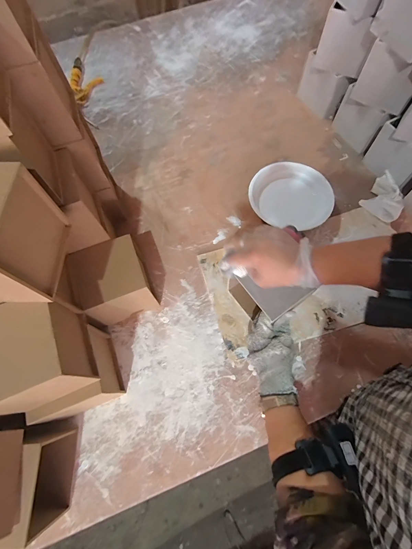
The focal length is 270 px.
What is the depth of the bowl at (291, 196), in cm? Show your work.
Edges: (248, 196), (334, 196)
Real size ≈ 19.1 cm
Apparent size = 334 - 248 = 86 px
Depth = focal length × real size / apparent size = 270 × 19.1 / 86 = 60.0 cm
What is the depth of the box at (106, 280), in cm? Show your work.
Edges: (94, 245), (123, 320)
Real size ≈ 15.1 cm
Apparent size = √((123 - 94)² + (320 - 245)²) = 80 px
Depth = focal length × real size / apparent size = 270 × 15.1 / 80 = 51.0 cm
